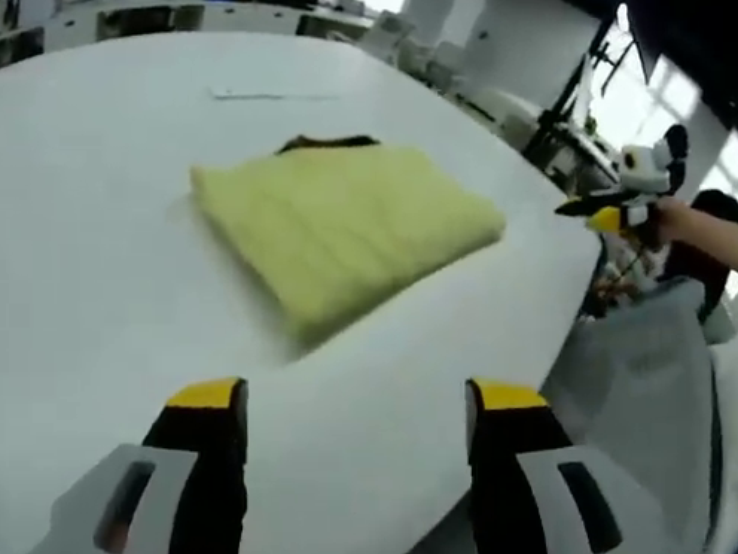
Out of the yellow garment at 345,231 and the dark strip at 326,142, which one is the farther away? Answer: the dark strip
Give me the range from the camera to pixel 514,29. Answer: about 3.239 m
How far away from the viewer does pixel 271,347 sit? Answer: about 0.205 m
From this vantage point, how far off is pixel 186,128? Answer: about 0.324 m
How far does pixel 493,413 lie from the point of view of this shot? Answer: about 0.087 m
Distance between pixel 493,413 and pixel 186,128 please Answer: about 0.428 m
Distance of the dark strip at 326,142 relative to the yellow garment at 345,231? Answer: about 0.181 m
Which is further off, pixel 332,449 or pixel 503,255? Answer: pixel 503,255
